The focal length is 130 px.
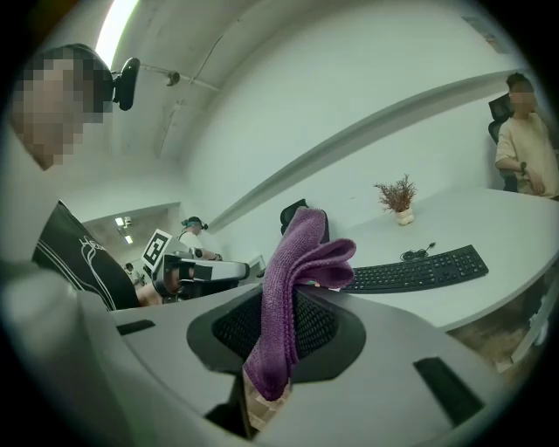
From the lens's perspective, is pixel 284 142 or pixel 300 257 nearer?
pixel 300 257

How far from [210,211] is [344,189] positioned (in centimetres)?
187.2

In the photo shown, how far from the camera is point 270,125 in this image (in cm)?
109.1

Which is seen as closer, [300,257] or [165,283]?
[300,257]

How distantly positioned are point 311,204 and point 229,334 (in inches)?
49.05

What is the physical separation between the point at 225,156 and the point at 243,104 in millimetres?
660

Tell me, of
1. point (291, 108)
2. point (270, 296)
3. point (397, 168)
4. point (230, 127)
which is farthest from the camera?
point (230, 127)

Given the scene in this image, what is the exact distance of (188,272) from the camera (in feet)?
0.588

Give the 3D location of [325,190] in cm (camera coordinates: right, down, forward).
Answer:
(41.5, -28.2, 113.0)

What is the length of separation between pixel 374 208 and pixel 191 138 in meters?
2.817

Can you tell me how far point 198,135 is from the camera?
1.711 metres

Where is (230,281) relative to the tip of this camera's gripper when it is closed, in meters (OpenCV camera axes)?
(-0.070, 0.041, 0.086)

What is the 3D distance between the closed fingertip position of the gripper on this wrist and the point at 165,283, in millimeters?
191

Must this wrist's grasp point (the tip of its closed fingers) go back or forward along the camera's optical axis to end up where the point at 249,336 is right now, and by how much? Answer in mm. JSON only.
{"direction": "back", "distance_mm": 32}

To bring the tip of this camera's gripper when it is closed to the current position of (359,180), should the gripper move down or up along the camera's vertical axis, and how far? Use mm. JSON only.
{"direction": "up", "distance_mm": 395}

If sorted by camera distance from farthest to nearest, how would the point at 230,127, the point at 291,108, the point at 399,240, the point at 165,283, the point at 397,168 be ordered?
the point at 230,127 > the point at 291,108 > the point at 397,168 > the point at 399,240 > the point at 165,283

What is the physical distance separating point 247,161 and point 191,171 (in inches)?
56.55

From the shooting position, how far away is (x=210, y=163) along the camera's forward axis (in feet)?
5.531

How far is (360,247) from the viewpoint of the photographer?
64.5 centimetres

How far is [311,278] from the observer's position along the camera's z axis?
0.337ft

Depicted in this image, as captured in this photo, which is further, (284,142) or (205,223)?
(205,223)

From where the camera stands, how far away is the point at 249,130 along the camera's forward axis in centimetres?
122.3

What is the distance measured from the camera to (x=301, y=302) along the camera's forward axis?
8.2cm

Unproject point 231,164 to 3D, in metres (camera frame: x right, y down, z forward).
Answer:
(-0.582, -0.699, 1.476)

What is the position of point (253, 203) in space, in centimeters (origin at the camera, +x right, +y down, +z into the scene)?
(-31.4, -22.8, 161.1)

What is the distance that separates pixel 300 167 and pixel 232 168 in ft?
2.706

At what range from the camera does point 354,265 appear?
0.518 metres
